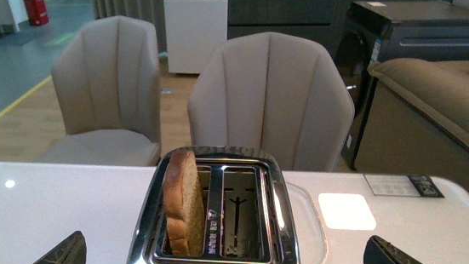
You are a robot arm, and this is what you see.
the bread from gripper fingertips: 22.3 cm
